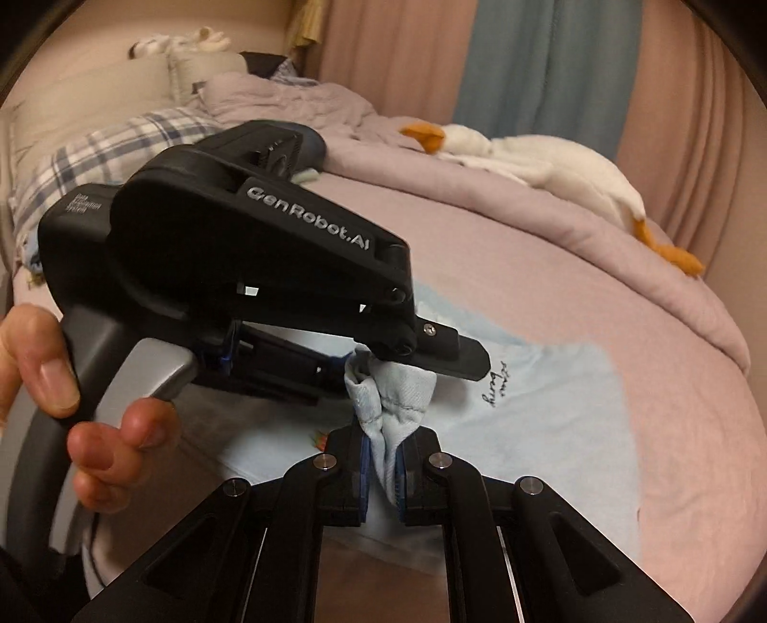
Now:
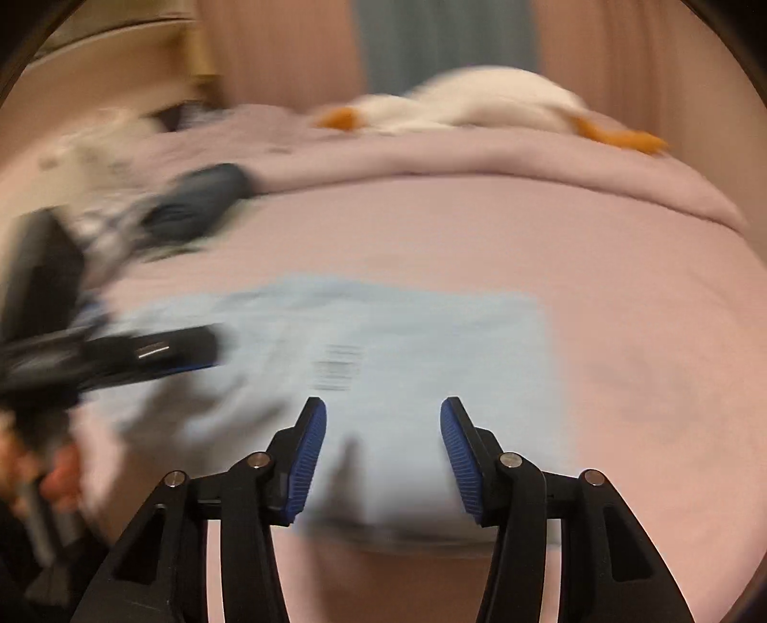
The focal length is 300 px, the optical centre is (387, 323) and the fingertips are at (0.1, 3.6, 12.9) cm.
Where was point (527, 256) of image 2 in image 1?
[573, 325]
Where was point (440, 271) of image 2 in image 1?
[502, 309]
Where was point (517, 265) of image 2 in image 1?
[566, 330]
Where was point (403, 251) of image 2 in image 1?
[469, 279]
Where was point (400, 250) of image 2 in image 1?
[466, 277]
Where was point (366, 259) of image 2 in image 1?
[436, 274]
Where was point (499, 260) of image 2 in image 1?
[551, 319]
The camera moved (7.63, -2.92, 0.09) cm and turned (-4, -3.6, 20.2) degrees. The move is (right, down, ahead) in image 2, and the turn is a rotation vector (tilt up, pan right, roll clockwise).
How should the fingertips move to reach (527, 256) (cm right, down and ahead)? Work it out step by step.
Match in image 1: (573, 325)
Lens distortion: too large to triangulate
Estimated depth ~ 30.4 cm
Right of the camera ~ 15.7 cm
Down from the camera ~ -7.5 cm
Offset = (right, down, depth) - fingertips = (15.7, -7.5, 30.4) - (0.1, 3.6, 12.9) = (15.6, -11.1, 17.5) cm
Is that point where the fingertips would close? no
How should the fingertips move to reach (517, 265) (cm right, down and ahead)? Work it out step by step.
Match in image 1: (566, 330)
Lens distortion: too large to triangulate
Estimated depth ~ 29.4 cm
Right of the camera ~ 14.0 cm
Down from the camera ~ -6.1 cm
Offset = (right, down, depth) - fingertips = (14.0, -6.1, 29.4) - (0.1, 3.6, 12.9) = (13.9, -9.7, 16.5) cm
Is that point where the fingertips would close? no
